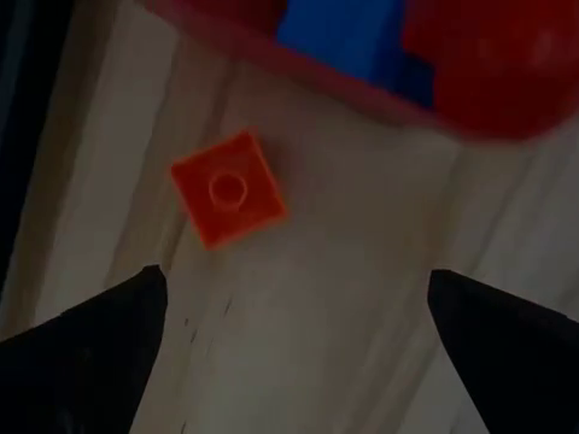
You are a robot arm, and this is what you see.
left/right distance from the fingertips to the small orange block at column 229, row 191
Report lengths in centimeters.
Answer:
2.4 cm left, approximately.
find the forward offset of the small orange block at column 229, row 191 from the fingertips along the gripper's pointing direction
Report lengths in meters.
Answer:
Close to 0.032 m.
